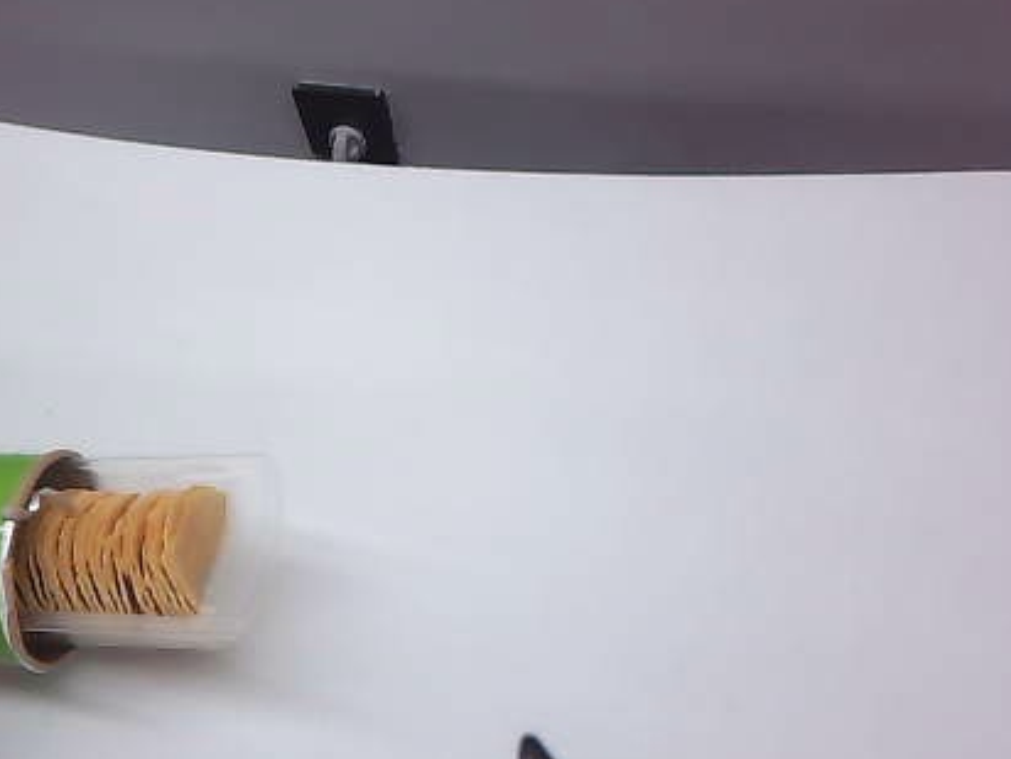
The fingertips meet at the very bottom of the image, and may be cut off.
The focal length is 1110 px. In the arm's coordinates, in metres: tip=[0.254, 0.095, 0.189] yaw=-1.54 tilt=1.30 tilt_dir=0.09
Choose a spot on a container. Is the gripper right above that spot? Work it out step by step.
Container: pixel (246, 517)
Spot straight below the gripper: below the image
Gap right in the image ≈ -0.084 m
Gap up in the image ≈ 0.180 m
Image right, in the arm's axes = (cos(yaw), sin(yaw)) = (cos(-1.54), sin(-1.54)) = (0.031, -1.000)
Image up, in the arm's axes = (-sin(yaw), cos(yaw)) = (1.000, 0.031)
Move = gap right * image right + gap up * image up = -0.084 * (0.031, -1.000) + 0.180 * (1.000, 0.031) = (0.177, 0.090) m
Goal = tip + move = (0.254, 0.095) + (0.177, 0.090) = (0.431, 0.185) m
Distance to move = sqrt(0.177^2 + 0.090^2) = 0.199 m
Lined up (within 0.02 m)? 0.199 >= 0.02, so no
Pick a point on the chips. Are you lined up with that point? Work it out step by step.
Chips: pixel (126, 551)
Spot straight below the gripper: below the image
Gap right in the image ≈ -0.098 m
Gap up in the image ≈ 0.131 m
Image right, in the arm's axes = (cos(yaw), sin(yaw)) = (cos(-1.54), sin(-1.54)) = (0.031, -1.000)
Image up, in the arm's axes = (-sin(yaw), cos(yaw)) = (1.000, 0.031)
Move = gap right * image right + gap up * image up = -0.098 * (0.031, -1.000) + 0.131 * (1.000, 0.031) = (0.128, 0.102) m
Goal = tip + move = (0.254, 0.095) + (0.128, 0.102) = (0.382, 0.197) m
Distance to move = sqrt(0.128^2 + 0.102^2) = 0.164 m
Lined up (within 0.02 m)? 0.164 >= 0.02, so no
